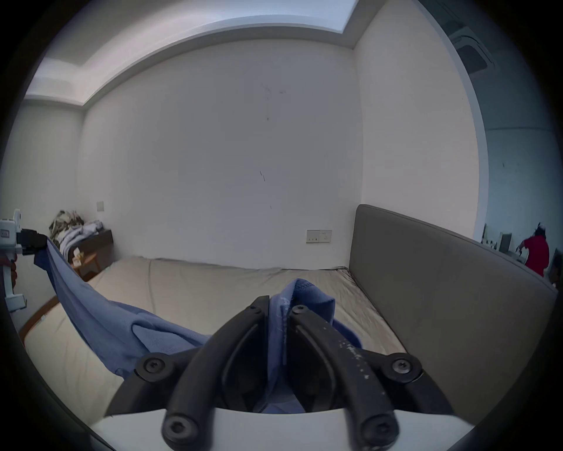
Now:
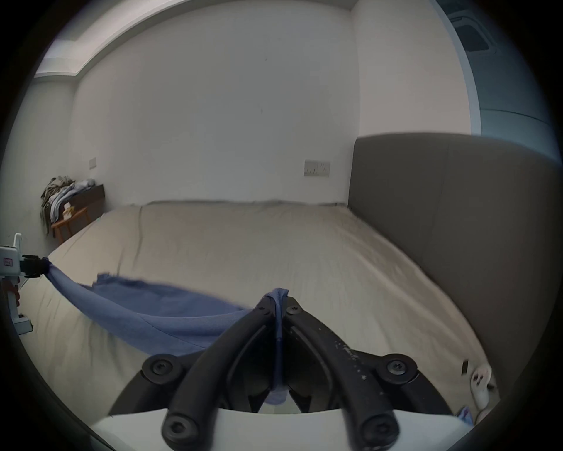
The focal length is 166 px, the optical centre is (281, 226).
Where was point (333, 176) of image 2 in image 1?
[335, 243]
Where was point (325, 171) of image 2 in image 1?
[327, 239]
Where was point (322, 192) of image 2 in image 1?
[323, 258]
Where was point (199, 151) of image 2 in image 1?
[203, 218]
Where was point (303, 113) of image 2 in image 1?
[304, 181]
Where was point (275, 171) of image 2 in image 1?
[278, 241]
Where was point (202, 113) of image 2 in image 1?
[204, 179]
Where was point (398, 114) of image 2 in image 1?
[402, 191]
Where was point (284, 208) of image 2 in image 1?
[286, 279]
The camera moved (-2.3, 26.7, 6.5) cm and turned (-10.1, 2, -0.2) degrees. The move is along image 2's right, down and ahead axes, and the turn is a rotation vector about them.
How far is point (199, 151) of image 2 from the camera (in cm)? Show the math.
Same point in image 1: (203, 218)
Lens distortion: too large to triangulate
Depth by eye ≈ 99.0 cm
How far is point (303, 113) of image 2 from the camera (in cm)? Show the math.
Same point in image 1: (304, 181)
Lens distortion: too large to triangulate
Depth by eye ≈ 91.9 cm
